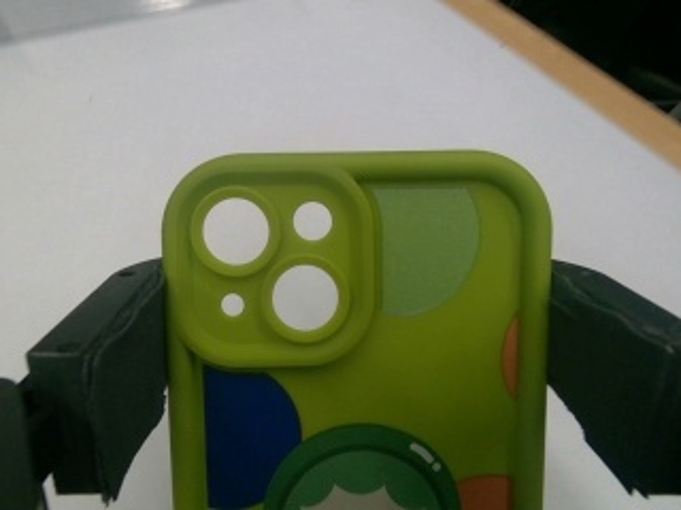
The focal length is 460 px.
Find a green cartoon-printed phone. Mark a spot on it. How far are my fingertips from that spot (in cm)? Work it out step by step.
Where the fingertips would meet: pixel (346, 281), depth ≈ 11.2 cm
Green cartoon-printed phone: pixel (356, 262), depth ≈ 8.5 cm
Ahead = object depth − fingertip depth = 8.5 − 11.2 = -2.7 cm
Right of the fingertips ≈ 0.0 cm
Down from the fingertips ≈ -0.5 cm
Total distance = √(ahead² + right² + down²) = √((-2.7)² + 0.0² + (-0.5)²) = 2.7 cm
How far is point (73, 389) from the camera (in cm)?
6.0
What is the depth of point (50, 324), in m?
0.187
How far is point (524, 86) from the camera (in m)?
0.345
